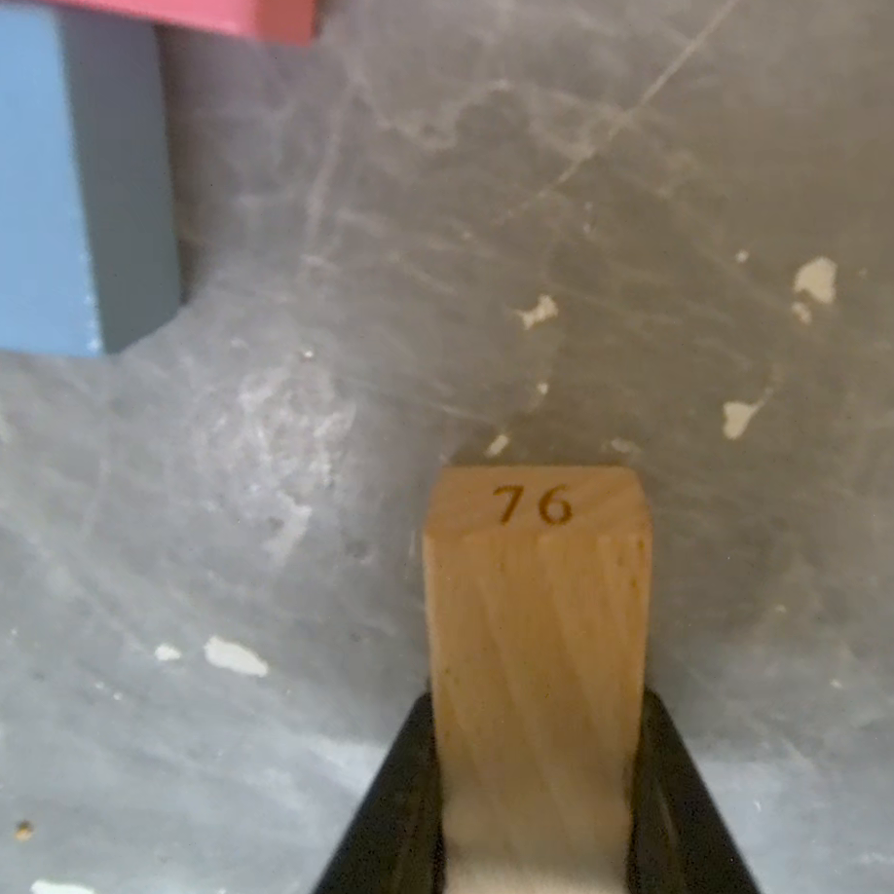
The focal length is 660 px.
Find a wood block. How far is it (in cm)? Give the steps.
Pixel: (527, 846)
Endpoints: (432, 700), (642, 700)
Size in pixels = 642 − 432 = 210 px
True size ≈ 2.3 cm
Depth = focal length × true size / size in pixels = 660 × 2.3 / 210 = 7.2 cm
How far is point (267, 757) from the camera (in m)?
0.096
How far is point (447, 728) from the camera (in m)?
0.074
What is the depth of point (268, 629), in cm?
8.9
